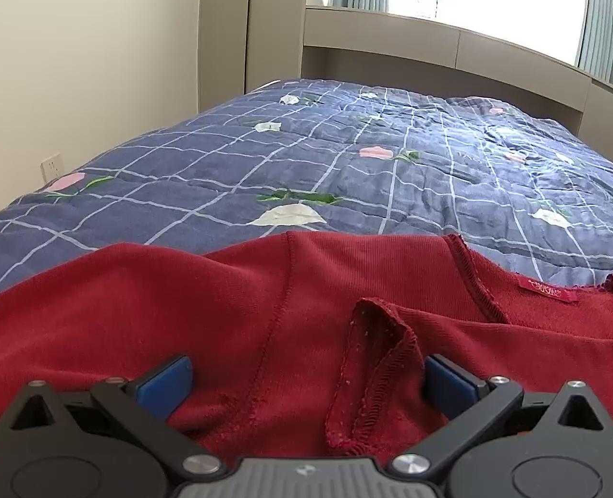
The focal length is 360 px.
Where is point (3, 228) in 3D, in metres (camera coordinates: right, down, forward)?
(-0.255, -0.023, 0.218)

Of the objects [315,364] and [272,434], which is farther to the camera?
[315,364]

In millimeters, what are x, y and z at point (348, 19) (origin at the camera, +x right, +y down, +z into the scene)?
(189, -1047, 1374)

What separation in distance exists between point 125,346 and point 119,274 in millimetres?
43

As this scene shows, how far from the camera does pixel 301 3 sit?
1364mm

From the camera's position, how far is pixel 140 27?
1.157 m

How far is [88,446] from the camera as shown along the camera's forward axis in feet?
0.179

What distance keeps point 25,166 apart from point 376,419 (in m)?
1.238

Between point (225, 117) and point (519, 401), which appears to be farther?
point (225, 117)

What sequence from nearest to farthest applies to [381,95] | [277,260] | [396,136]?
1. [277,260]
2. [396,136]
3. [381,95]

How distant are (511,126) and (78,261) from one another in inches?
36.40

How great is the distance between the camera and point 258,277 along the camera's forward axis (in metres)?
0.168

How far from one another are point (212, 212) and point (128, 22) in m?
1.372

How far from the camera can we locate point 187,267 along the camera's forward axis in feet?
0.532

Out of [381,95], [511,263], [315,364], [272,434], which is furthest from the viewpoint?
[381,95]

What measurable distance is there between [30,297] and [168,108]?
1622mm

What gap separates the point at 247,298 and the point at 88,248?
0.137 meters

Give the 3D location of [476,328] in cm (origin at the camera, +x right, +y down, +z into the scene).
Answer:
(7.5, 3.4, 14.2)

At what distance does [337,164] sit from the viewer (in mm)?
370

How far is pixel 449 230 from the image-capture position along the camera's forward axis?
0.275m

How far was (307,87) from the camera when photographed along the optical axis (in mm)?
857

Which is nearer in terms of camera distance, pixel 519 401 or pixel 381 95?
pixel 519 401

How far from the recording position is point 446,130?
623 mm
